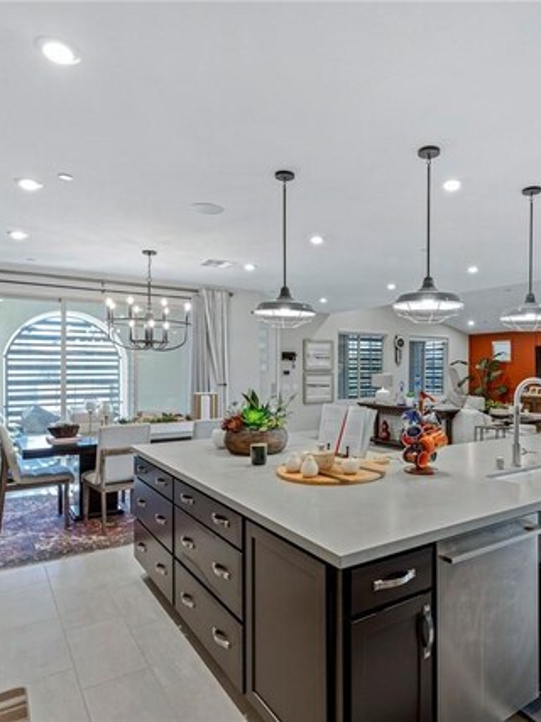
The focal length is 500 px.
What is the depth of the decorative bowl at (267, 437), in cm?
307.4
